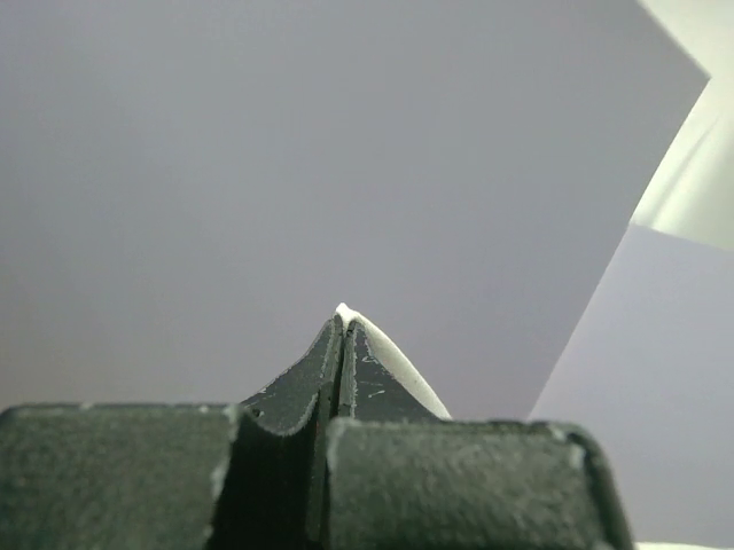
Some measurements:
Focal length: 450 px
camera range to point [349, 45]: 0.61 m
point [69, 384] camera depth: 0.64 m
point [43, 261] distance from viewpoint: 0.56 m
range to point [431, 148]: 0.71 m
depth order point [94, 242] vs point [72, 68] - farther: point [94, 242]
camera-to-point [23, 47] distance: 0.48 m
3D distance between point [72, 68] and point [94, 242]: 0.21 m
distance point [23, 47] to point [69, 384]: 0.43 m
